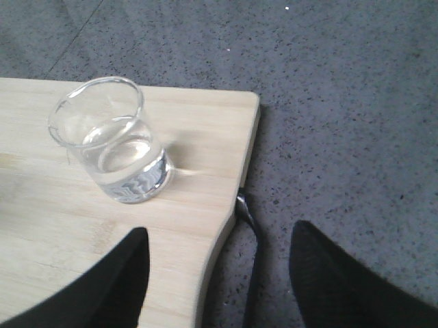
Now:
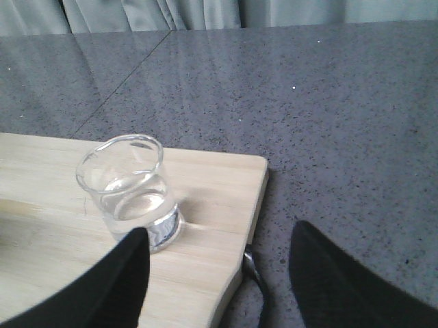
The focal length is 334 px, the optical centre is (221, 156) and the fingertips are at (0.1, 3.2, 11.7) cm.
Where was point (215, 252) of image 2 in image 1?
[207, 197]
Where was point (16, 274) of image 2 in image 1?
[4, 229]
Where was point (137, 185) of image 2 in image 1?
[118, 135]
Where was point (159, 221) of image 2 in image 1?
[147, 167]
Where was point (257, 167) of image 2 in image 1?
[248, 105]
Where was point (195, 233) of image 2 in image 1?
[185, 179]
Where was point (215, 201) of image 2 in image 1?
[205, 144]
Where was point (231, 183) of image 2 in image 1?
[221, 124]
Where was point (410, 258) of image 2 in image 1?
[405, 193]
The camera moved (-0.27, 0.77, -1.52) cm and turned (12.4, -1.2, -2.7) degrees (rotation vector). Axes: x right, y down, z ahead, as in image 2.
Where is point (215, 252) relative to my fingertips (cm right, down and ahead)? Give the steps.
In image 1: (207, 197)
Lens distortion: small
With the camera's turn undone = (207, 197) rotated by (-12.4, 1.2, 2.7) degrees = (210, 273)
Parallax in y = 273 - 252 = 21 px
Pixels from centre = 273 - 156 = 117 px
Depth = (focal length * move down - pixels from centre * move ahead) / parallax = (334 * 0.77 - 117 * (-1.52)) / 21 = (257.18 - (-177.84)) / 21 = 435.02 / 21 = 20.7 cm
Right of the camera = (x - centre x) * depth / focal length = (215 - 221) * 20.7 / 334 = -0.4 cm
Down from the camera = (y - centre y) * depth / focal length = (252 - 156) * 20.7 / 334 = 5.9 cm
Offset = (right, down, depth) - fingertips = (-0.4, 5.9, 20.7) - (0.1, 3.2, 11.7) = (-0.5, 2.7, 9.0) cm
Between the fingers? no
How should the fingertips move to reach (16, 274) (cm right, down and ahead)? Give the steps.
In image 1: (4, 229)
Lens distortion: small
With the camera's turn undone = (4, 229) rotated by (-12.4, 1.2, 2.7) degrees = (-6, 297)
Parallax in y = 297 - 274 = 23 px
Pixels from centre = 297 - 156 = 141 px
Depth = (focal length * move down - pixels from centre * move ahead) / parallax = (334 * 0.77 - 141 * (-1.52)) / 23 = (257.18 - (-214.32)) / 23 = 471.5 / 23 = 20.5 cm
Right of the camera ≈ -12.5 cm
Down from the camera ≈ 7.1 cm
Offset = (right, down, depth) - fingertips = (-12.5, 7.1, 20.5) - (0.1, 3.2, 11.7) = (-12.6, 3.9, 8.8) cm
Between the fingers? no
